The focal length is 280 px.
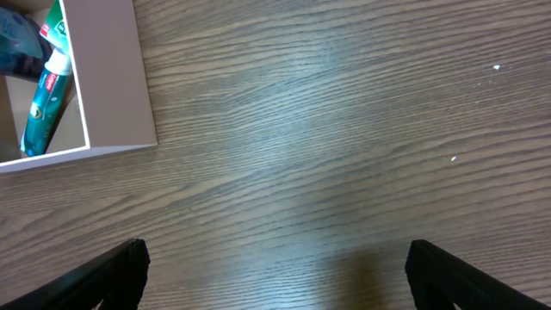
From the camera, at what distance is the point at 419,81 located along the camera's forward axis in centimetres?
28.1

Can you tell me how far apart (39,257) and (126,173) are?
0.541ft

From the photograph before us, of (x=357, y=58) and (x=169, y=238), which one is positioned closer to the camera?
(x=357, y=58)

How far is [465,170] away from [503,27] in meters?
0.14

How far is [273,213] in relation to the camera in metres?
0.31

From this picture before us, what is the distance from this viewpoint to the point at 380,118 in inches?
11.32

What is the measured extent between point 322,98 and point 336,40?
62 millimetres

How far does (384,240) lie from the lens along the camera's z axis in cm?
29.3

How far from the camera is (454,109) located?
10.93 inches

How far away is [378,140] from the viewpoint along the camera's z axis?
0.29 meters

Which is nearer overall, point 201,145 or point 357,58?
point 357,58

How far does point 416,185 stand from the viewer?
0.29m

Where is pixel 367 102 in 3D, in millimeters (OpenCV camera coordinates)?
(97, -53, 288)

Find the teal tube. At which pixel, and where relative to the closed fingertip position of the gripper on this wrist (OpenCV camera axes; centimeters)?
(42,113), offset (-25.8, -8.0, 21.5)

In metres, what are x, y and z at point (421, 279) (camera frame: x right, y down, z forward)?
(0.046, 0.039, 0.086)

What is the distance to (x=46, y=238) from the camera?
1.138 feet

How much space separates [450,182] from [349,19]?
0.20 meters
